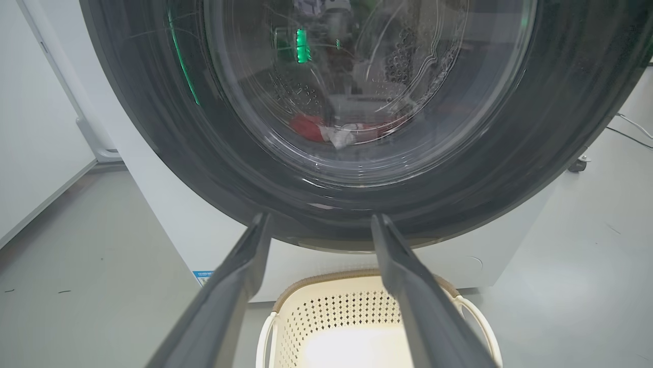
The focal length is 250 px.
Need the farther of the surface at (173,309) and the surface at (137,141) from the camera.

It would be the surface at (173,309).

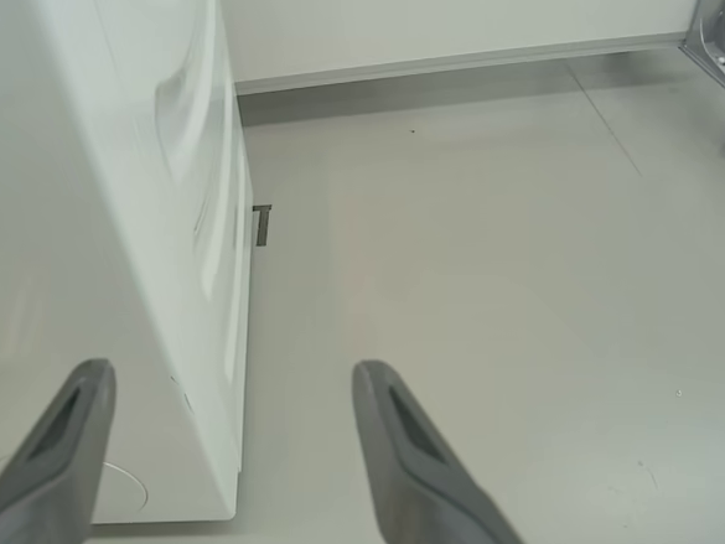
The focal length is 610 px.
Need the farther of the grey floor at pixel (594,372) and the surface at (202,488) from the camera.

It would be the grey floor at pixel (594,372).

